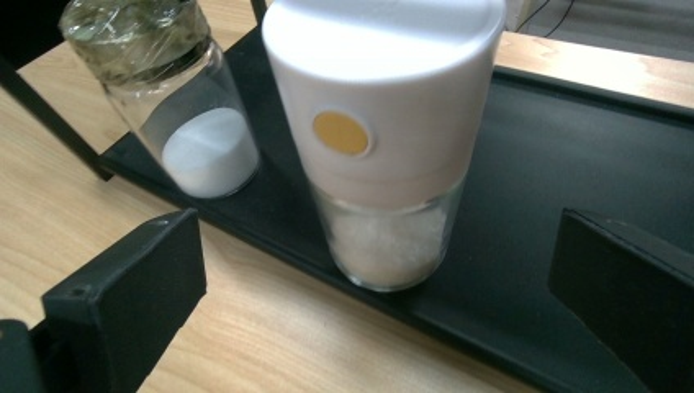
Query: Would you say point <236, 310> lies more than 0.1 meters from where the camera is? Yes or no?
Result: Yes
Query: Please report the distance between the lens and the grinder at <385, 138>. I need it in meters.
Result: 0.083 meters
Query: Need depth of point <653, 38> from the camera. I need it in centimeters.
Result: 134.5 centimeters
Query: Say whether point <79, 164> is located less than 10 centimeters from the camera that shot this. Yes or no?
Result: No
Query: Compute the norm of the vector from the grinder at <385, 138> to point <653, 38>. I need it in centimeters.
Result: 181.1 centimeters
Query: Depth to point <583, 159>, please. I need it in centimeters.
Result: 21.3 centimeters
